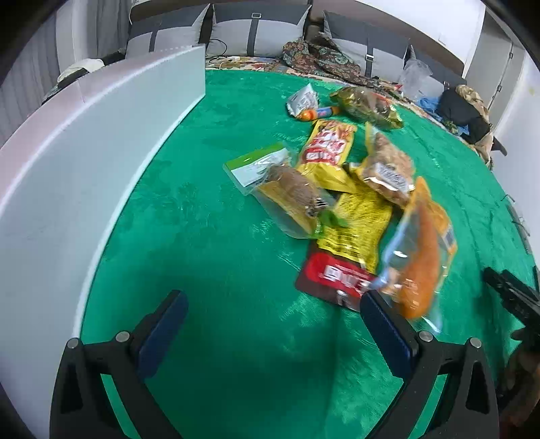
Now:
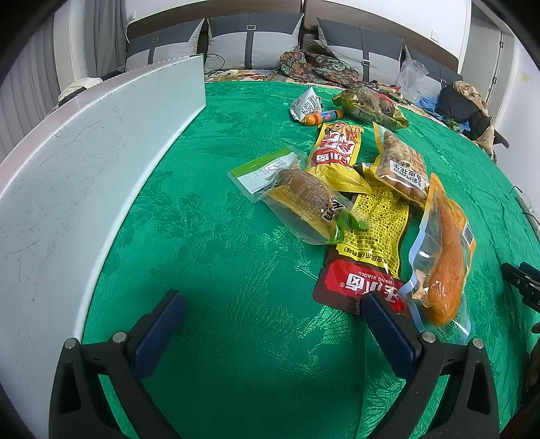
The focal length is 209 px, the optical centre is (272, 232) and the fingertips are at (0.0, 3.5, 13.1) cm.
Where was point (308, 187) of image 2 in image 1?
[295, 185]
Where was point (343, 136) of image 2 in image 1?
[335, 135]
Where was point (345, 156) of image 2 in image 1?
[334, 155]
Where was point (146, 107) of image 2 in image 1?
[148, 99]
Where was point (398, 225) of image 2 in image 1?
[379, 224]
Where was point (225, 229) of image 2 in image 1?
[218, 218]
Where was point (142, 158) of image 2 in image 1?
[143, 146]
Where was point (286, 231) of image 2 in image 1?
[272, 224]
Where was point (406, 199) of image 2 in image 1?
[388, 201]
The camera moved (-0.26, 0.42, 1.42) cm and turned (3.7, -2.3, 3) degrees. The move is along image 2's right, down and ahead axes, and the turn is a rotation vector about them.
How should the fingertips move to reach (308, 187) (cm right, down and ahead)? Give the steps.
Same point in image 1: (295, 185)
Lens distortion: small
Without the rotation = (295, 185) rotated by (-3.7, 2.3, -3) degrees = (301, 197)
Disparity in y = 197 - 187 = 10 px
Pixels from centre = 197 - 232 = -35 px
Depth = (focal length * move down - pixels from centre * move ahead) / disparity = (209 * 0.42 - (-35) * 1.42) / 10 = (87.78 - (-49.7)) / 10 = 137.48 / 10 = 13.7 cm
Right of the camera = (x - centre x) * depth / focal length = (308 - 272) * 13.7 / 209 = 2.4 cm
Down from the camera = (y - centre y) * depth / focal length = (187 - 232) * 13.7 / 209 = -2.9 cm
Offset = (right, down, depth) - fingertips = (2.4, -2.9, 13.7) - (0.0, 3.5, 13.1) = (2.4, -6.4, 0.6) cm
Is that point where the fingertips would close? no
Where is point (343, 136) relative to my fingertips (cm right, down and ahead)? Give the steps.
Same point in image 1: (335, 135)
Lens distortion: large, but it has little effect on this depth
Without the rotation = (335, 135) rotated by (-3.7, 2.3, -3) degrees = (338, 147)
Disparity in y = 147 - 136 = 11 px
Pixels from centre = 147 - 232 = -85 px
Depth = (focal length * move down - pixels from centre * move ahead) / disparity = (209 * 0.42 - (-85) * 1.42) / 11 = (87.78 - (-120.7)) / 11 = 208.48 / 11 = 19.0 cm
Right of the camera: about 7.3 cm
Down from the camera: about -9.9 cm
Offset = (right, down, depth) - fingertips = (7.3, -9.9, 19.0) - (0.0, 3.5, 13.1) = (7.3, -13.4, 5.9) cm
Is that point where the fingertips would close? no
